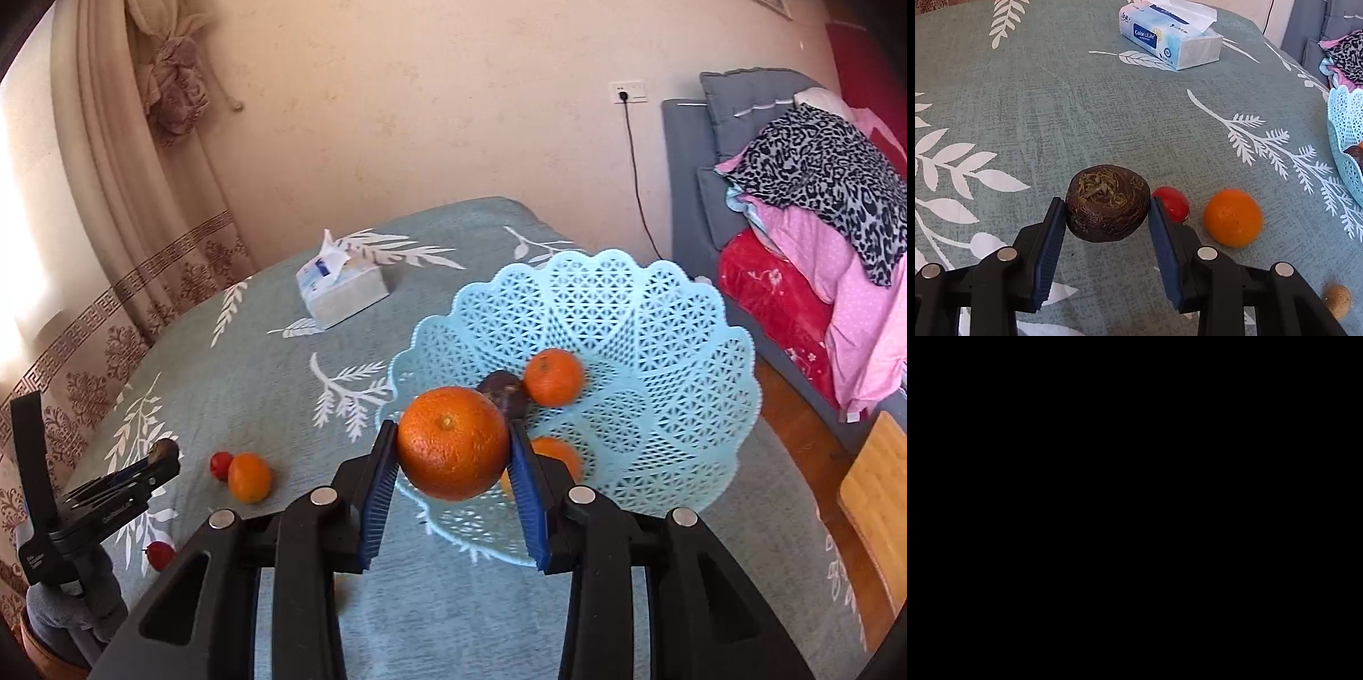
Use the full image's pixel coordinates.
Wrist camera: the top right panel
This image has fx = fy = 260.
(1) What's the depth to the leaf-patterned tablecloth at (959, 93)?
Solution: roughly 24.3cm
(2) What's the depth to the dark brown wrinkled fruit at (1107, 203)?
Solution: roughly 11.2cm
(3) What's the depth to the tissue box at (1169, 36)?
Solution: roughly 29.3cm
